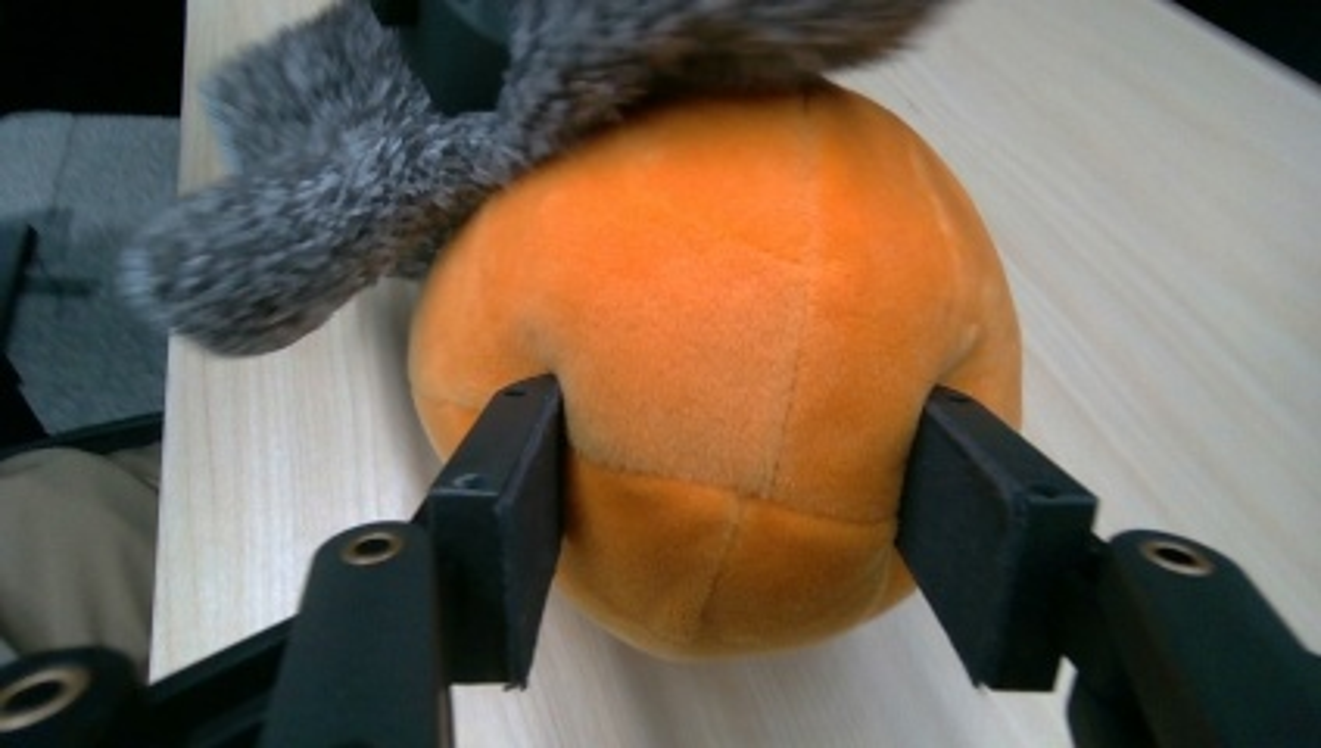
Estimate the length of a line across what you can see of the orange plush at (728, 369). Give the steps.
Actual span ≈ 7.4 cm
Edge pixels: (568, 512), (950, 173)
Span in pixels = √((950 − 568)² + (512 − 173)²) = 511 px
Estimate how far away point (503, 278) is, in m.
0.113
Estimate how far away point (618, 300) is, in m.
0.098
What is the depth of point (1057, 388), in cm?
24.2
